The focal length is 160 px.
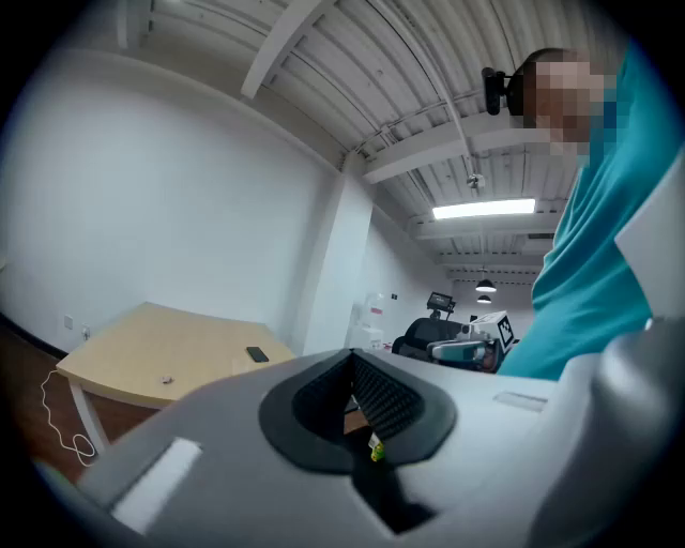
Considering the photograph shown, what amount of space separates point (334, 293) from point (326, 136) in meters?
1.791

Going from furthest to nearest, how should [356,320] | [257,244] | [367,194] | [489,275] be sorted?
[489,275] > [356,320] > [367,194] > [257,244]

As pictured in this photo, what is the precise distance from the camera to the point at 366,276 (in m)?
2.261

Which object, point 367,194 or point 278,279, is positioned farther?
point 367,194

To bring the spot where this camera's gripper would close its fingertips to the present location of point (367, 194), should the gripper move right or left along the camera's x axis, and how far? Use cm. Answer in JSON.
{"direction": "right", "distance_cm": 28.4}

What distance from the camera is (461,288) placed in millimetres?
4450

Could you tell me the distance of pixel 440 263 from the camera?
414.8 cm

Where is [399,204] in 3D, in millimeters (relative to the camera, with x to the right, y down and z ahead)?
(974, -1147, 2622)

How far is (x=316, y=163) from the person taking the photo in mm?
1608

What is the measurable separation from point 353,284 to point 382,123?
1757 mm

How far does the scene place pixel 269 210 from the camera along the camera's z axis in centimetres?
131.4

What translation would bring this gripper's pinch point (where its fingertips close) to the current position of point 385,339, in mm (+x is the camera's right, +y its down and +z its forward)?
(729, 1157, 2551)

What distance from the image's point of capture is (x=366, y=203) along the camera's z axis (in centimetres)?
184.3

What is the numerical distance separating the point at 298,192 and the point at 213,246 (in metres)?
0.926

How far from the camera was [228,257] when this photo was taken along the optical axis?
3.645ft

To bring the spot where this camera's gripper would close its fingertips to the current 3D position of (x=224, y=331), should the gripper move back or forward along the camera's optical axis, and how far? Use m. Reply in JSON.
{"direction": "forward", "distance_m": 0.747}

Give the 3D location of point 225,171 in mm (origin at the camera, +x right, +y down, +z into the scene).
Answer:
(-958, -804, 1018)

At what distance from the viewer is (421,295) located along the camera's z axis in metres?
3.574

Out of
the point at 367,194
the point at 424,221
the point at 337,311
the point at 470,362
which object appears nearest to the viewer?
the point at 470,362

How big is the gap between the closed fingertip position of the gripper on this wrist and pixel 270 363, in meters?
0.783

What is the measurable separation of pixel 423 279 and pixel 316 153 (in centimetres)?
339.2

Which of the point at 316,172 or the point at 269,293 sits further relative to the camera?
the point at 316,172

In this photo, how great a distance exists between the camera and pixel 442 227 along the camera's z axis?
2.669 meters

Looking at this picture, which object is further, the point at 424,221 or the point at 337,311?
the point at 424,221

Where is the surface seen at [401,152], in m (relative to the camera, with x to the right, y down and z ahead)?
(0.598, -1.218, 1.396)

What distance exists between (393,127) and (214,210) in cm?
184.7

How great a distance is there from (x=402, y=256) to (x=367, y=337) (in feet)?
5.959
